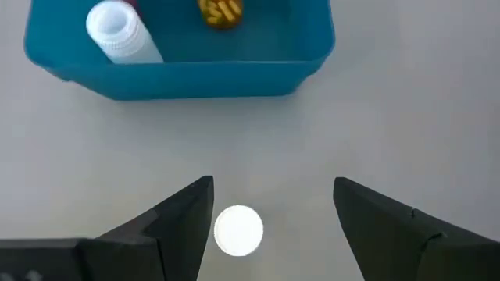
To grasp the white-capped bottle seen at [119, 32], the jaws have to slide left.
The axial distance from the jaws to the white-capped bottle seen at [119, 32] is 6.7 cm.
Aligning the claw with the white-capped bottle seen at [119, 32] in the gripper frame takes 9.0 cm left and 6.6 cm up.
